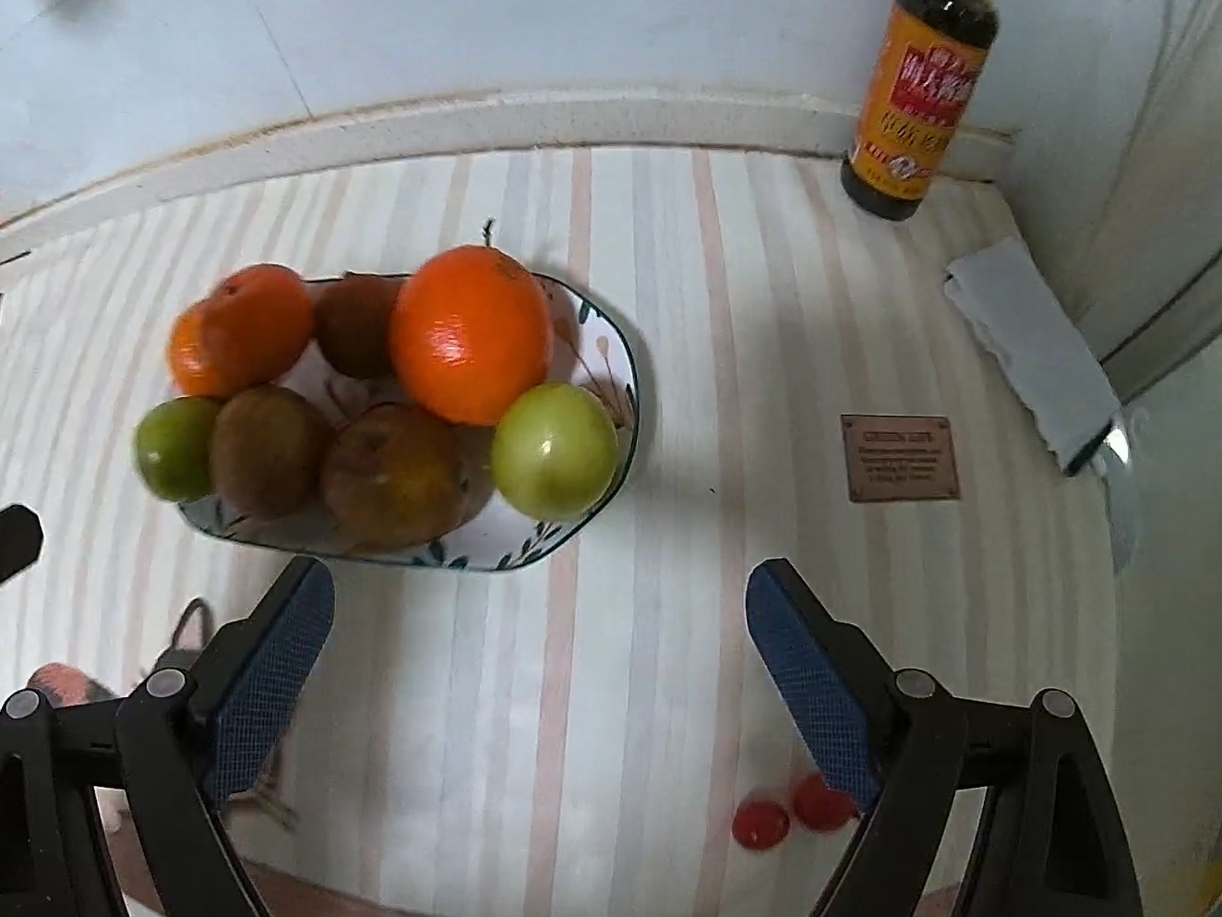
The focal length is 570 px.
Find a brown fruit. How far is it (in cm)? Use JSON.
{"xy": [390, 475], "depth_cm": 22.4}
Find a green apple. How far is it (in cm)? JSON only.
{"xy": [554, 450], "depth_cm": 21.7}
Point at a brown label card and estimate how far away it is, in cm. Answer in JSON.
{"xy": [898, 458], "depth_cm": 26.1}
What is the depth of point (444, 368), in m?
0.236
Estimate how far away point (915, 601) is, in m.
0.231
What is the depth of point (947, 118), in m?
0.233
